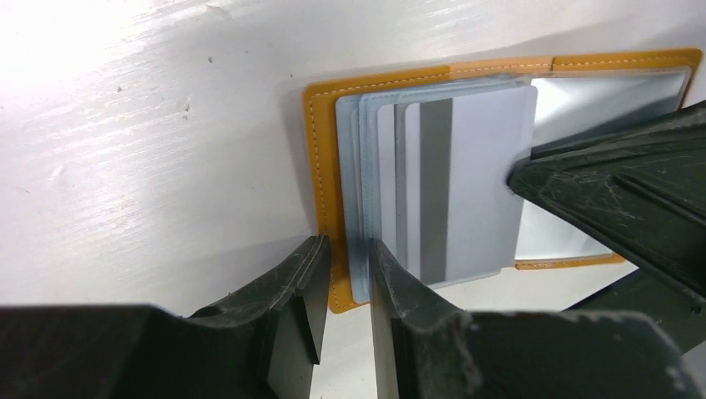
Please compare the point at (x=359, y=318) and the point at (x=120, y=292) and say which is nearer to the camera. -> The point at (x=120, y=292)
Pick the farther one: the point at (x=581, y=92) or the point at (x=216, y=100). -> The point at (x=581, y=92)
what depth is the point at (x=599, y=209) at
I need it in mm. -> About 135 millimeters
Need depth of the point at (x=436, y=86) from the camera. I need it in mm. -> About 138 millimeters
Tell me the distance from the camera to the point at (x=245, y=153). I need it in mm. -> About 128 millimeters
